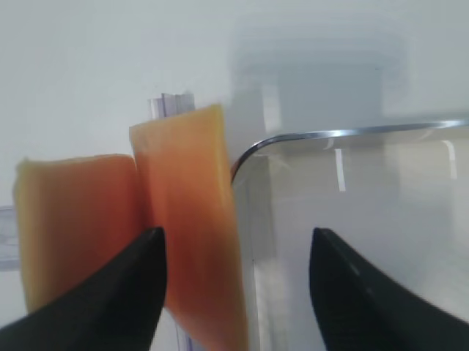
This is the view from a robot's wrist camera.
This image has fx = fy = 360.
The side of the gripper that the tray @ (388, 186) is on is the right.
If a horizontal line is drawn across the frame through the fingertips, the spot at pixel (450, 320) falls below it.
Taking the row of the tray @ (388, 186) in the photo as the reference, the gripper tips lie below it.
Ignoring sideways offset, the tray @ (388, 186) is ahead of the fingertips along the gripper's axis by 6.5 cm.
